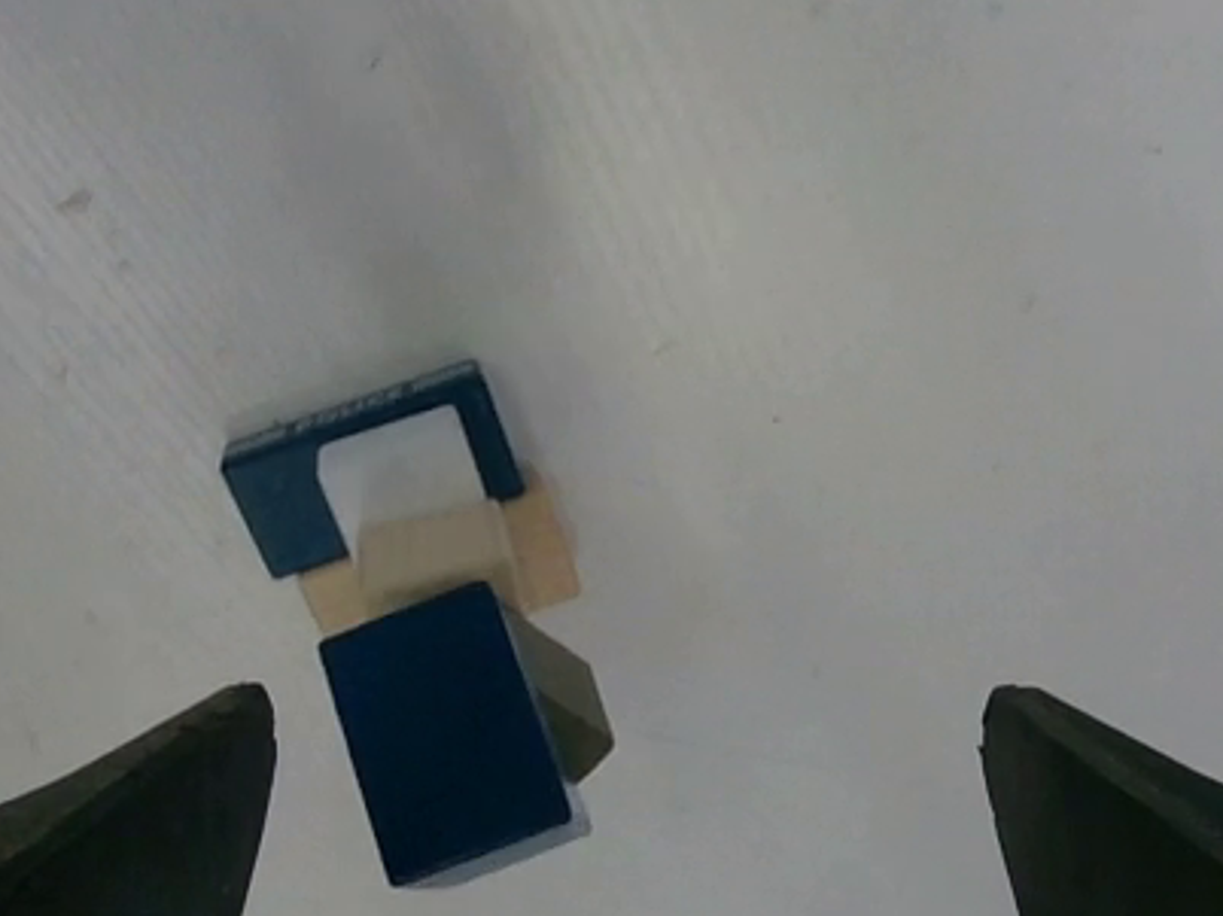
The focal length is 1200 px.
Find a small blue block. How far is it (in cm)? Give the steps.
Position in the image: (448, 734)
Edges: (398, 613), (486, 854)
Apparent span = √((486 - 398)² + (854 - 613)²) = 257 px
True span ≈ 4.0 cm
Distance from the camera = focal length · true span / apparent span = 1200 · 4.0 / 257 = 18.7 cm
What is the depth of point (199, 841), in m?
0.122
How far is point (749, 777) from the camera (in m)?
0.336
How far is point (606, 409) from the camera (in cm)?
27.8
